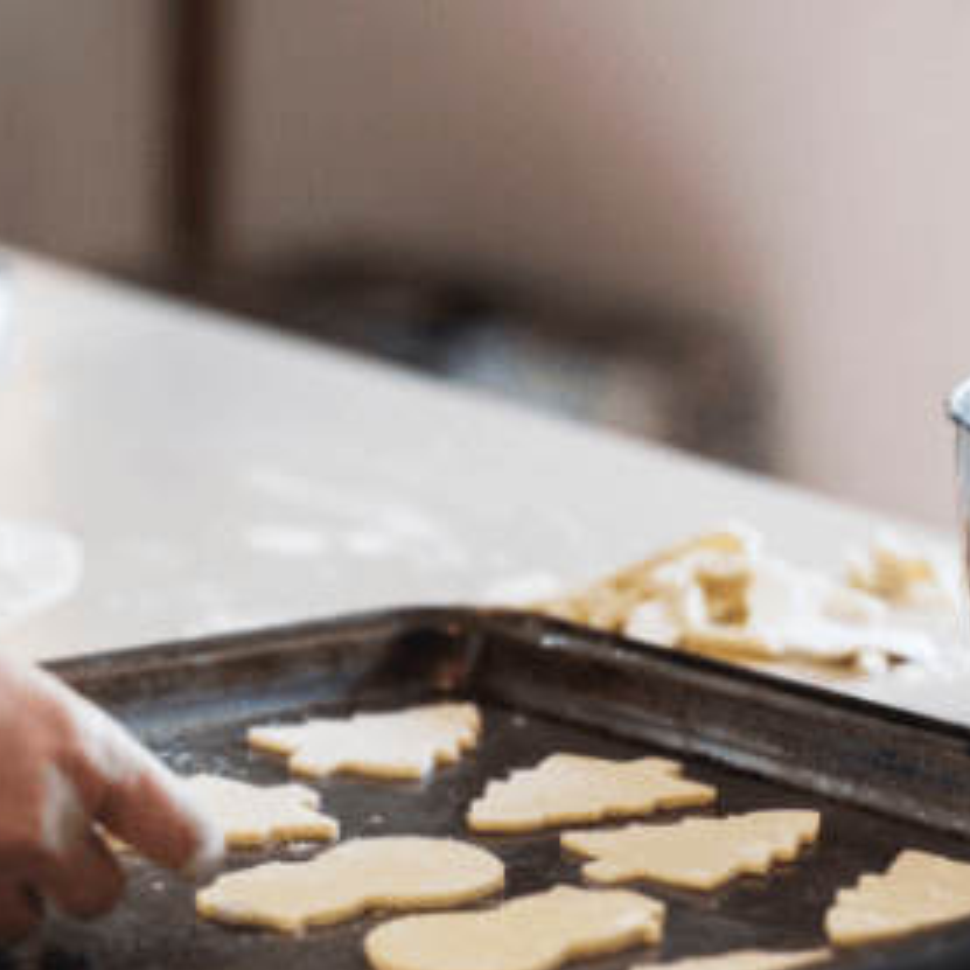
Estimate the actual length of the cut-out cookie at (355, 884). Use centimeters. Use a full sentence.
The length of the cut-out cookie at (355, 884) is about 7.1 centimeters.
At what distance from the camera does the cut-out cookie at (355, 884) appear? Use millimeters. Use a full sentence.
The cut-out cookie at (355, 884) appears at a camera distance of 857 millimeters.
